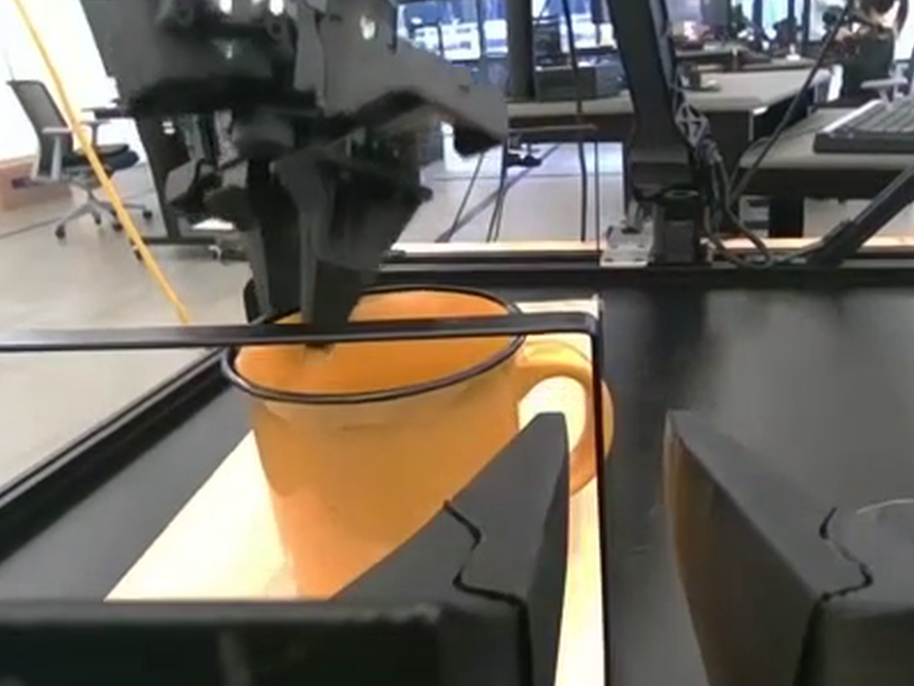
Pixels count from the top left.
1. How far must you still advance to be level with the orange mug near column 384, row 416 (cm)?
12.2 cm
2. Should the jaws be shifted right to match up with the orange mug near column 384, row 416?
no
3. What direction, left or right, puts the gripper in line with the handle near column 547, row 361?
left
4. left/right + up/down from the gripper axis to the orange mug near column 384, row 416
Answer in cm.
left 6.5 cm, down 5.7 cm
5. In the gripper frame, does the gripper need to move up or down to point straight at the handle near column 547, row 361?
down
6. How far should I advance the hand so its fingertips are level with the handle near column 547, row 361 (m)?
0.185 m
